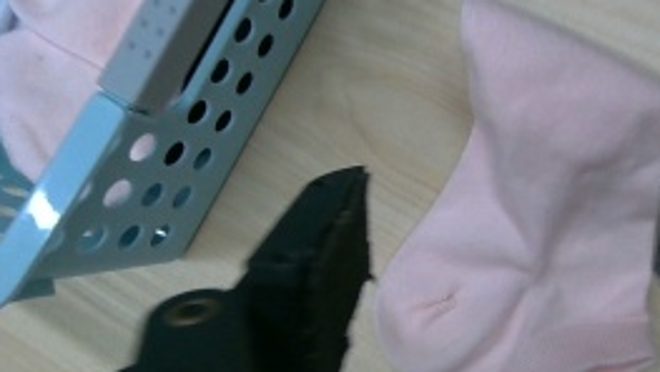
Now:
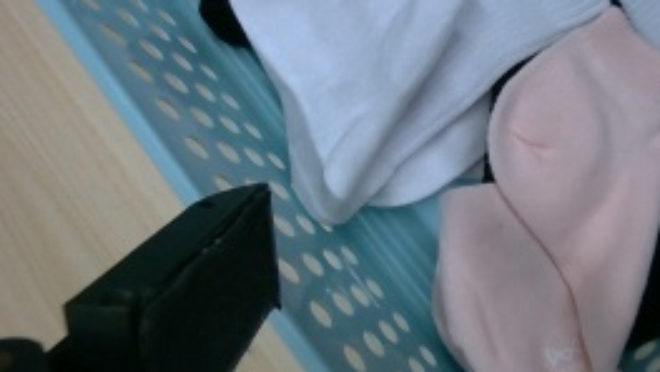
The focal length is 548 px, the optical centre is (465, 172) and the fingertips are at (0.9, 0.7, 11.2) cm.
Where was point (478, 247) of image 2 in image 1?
[22, 79]
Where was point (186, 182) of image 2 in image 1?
out of view
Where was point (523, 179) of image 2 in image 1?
[49, 12]
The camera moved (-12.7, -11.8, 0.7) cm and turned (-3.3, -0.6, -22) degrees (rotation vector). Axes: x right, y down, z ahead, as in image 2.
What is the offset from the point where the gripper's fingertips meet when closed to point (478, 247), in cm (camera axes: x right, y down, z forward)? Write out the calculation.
In image 1: (22, 79)
Lens distortion: small
Without the rotation = (22, 79) rotated by (3.3, 0.6, 22) degrees = (96, -113)
Shift in x = 96 − 478 = -382 px
Pixels from centre = 96 − 465 = -369 px
Depth = (focal length × move right − pixels from centre × move ahead) / shift = (548 × (-12.7) − (-369) × 0.7) / (-382) = (-6959.6 − (-258.3)) / (-382) = -6701.3 / (-382) = 17.5 cm
Right of the camera = (x − centre x) × depth / focal length = (478 − 465) × 17.5 / 548 = 0.4 cm
Down from the camera = (y − centre y) × depth / focal length = (247 − 172) × 17.5 / 548 = 2.4 cm
Offset = (right, down, depth) − fingertips = (0.4, 2.4, 17.5) − (0.9, 0.7, 11.2) = (-0.5, 1.7, 6.3) cm
Between the fingers? no
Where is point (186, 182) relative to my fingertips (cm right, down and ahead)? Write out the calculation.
In image 1: out of view, so can't triangulate
Depth by eye ≈ 14.0 cm
Right of the camera = (x − centre x) × depth / focal length = (186 − 465) × 14.0 / 548 = -7.1 cm
Down from the camera = (y − centre y) × depth / focal length = (182 − 172) × 14.0 / 548 = 0.3 cm
Offset = (right, down, depth) − fingertips = (-7.1, 0.3, 14.0) − (0.9, 0.7, 11.2) = (-8.0, -0.4, 2.8) cm
Between the fingers? no
